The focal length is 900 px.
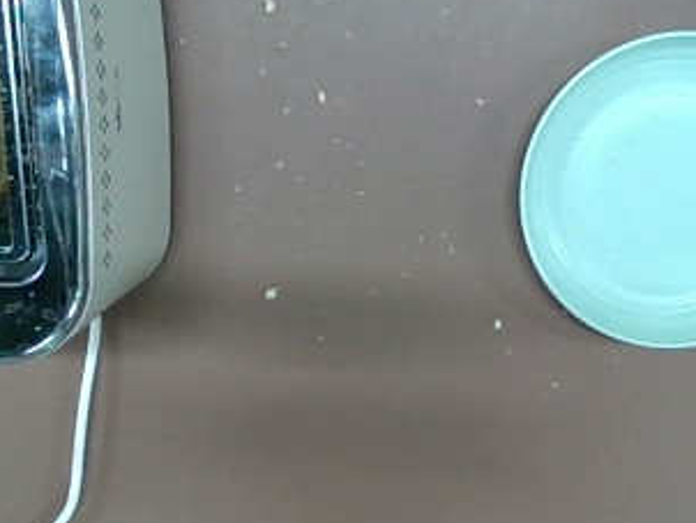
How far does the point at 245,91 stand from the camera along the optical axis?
568 mm

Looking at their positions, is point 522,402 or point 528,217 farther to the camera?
point 522,402

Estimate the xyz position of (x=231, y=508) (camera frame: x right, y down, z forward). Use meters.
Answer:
(-0.081, 0.171, 0.624)

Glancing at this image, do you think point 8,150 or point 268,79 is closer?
point 8,150

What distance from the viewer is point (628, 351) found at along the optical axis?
59.0 centimetres

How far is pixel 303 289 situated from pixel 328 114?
4.55 inches

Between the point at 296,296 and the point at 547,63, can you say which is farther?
the point at 296,296

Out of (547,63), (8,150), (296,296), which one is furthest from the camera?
(296,296)

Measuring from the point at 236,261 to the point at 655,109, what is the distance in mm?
285

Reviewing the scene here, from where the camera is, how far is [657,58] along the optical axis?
21.27 inches

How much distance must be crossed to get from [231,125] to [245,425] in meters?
0.202

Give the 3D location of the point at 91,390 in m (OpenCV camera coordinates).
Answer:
(-0.174, 0.088, 0.611)

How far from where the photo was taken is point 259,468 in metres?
0.618

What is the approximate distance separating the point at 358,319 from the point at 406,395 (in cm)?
6.2

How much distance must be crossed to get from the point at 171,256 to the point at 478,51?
0.781 ft

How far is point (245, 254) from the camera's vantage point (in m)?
0.589

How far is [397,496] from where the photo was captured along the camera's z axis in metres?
0.617

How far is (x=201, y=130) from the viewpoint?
0.574 metres

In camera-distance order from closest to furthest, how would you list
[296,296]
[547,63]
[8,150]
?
[8,150], [547,63], [296,296]

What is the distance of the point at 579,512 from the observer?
613 mm

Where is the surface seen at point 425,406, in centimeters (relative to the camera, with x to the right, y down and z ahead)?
(5.2, 9.8, 60.3)

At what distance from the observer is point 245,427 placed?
24.10 inches

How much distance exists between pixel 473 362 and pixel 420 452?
0.240ft
